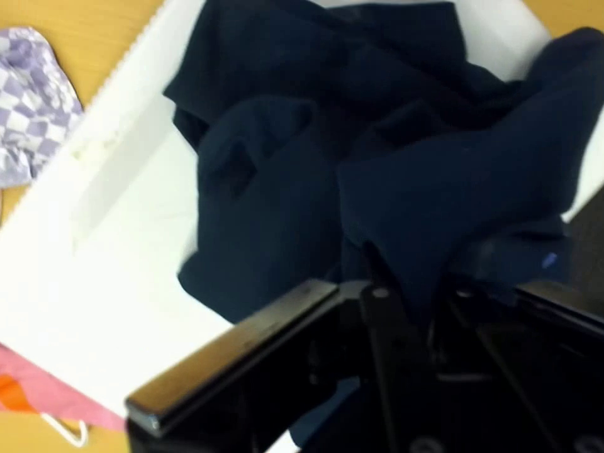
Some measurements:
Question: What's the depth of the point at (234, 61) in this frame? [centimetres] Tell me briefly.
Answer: From where the picture was taken, the point at (234, 61) is about 26.5 cm away.

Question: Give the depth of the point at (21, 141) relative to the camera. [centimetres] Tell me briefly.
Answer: The camera sees the point at (21, 141) at a depth of 40.4 cm.

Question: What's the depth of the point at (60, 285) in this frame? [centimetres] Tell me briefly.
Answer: In camera coordinates, the point at (60, 285) has a depth of 28.9 cm.

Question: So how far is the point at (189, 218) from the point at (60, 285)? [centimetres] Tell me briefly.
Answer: The estimated distance from the point at (60, 285) to the point at (189, 218) is 8.8 cm.

